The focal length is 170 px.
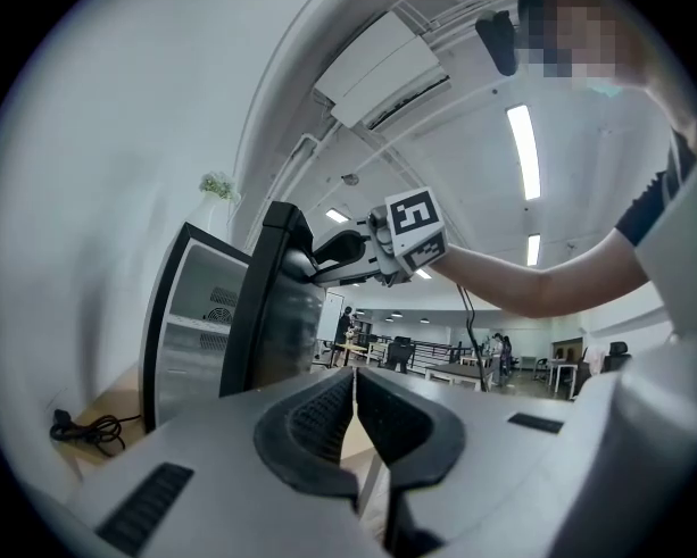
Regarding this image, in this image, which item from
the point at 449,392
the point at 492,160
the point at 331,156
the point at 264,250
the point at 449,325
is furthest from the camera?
the point at 449,325

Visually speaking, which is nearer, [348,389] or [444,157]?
[348,389]

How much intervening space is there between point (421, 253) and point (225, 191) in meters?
0.643

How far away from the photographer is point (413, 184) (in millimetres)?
2445

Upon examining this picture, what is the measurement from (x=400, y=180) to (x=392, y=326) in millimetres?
4108

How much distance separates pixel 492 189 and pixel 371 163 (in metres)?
2.029

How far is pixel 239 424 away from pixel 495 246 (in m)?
4.975

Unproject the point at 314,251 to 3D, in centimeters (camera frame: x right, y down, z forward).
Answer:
(-5.1, -4.1, 25.4)

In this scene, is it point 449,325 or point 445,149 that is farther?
point 449,325

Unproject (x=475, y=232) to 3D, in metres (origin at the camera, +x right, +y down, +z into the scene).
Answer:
(2.789, -1.046, 3.186)

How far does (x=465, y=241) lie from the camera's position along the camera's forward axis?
3556mm

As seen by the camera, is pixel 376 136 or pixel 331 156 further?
pixel 331 156

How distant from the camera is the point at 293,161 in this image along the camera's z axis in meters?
1.766

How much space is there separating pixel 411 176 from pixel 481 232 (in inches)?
86.37

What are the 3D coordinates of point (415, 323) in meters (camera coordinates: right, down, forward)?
(2.092, 1.386, 5.040)

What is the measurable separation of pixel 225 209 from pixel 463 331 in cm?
638.7

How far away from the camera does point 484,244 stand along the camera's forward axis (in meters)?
3.462

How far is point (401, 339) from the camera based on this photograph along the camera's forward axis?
3.075 meters

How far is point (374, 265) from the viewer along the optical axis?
0.739 feet

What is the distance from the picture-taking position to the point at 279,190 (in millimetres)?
2293

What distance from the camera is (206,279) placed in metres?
0.428

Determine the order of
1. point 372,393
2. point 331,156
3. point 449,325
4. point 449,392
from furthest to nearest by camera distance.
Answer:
point 449,325, point 331,156, point 372,393, point 449,392

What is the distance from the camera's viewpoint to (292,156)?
67.25 inches
